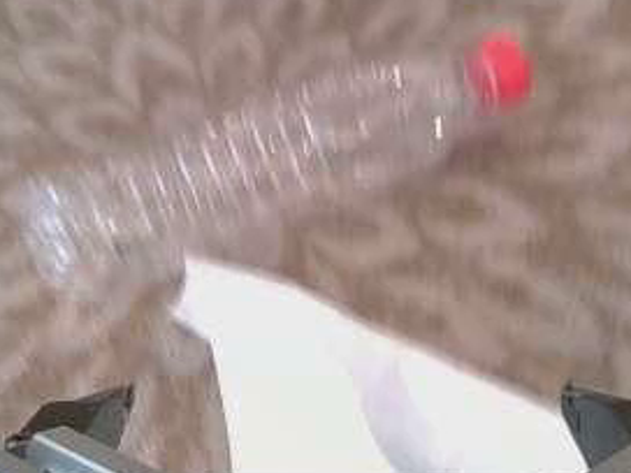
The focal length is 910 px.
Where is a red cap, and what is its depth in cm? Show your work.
Pixel: (497, 68)
Edges: (484, 40), (516, 104)
Size in pixels = √((516 - 484)² + (104 - 40)²) = 72 px
Physical size ≈ 3.3 cm
Depth = focal length × physical size / size in pixels = 910 × 3.3 / 72 = 41.7 cm
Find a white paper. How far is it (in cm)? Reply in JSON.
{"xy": [332, 399], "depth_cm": 34.3}
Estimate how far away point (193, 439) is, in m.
0.364
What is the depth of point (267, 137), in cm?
38.1
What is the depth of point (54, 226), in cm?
36.7
